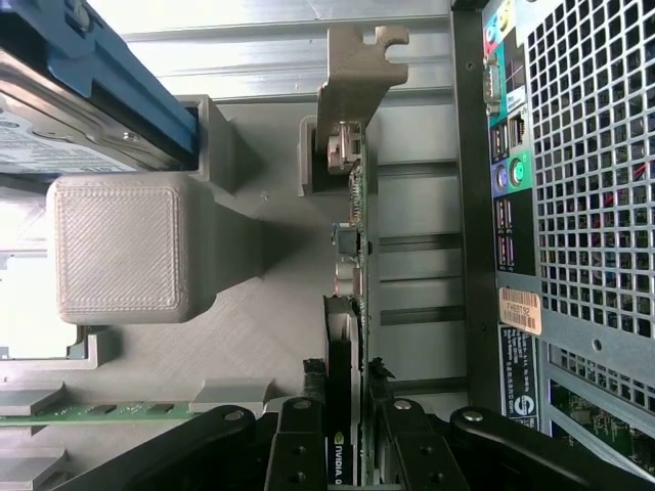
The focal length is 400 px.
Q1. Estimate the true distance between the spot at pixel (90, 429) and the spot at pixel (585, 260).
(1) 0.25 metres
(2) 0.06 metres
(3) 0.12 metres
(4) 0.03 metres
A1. (1) 0.25 metres

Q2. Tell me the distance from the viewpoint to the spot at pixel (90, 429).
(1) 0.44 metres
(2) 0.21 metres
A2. (2) 0.21 metres

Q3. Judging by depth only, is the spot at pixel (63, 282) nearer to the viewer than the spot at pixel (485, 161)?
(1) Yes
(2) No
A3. (1) Yes

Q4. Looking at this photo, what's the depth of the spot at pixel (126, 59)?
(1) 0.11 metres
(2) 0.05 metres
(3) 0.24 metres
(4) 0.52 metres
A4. (1) 0.11 metres

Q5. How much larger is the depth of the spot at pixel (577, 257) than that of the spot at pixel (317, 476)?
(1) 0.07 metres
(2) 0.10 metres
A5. (1) 0.07 metres

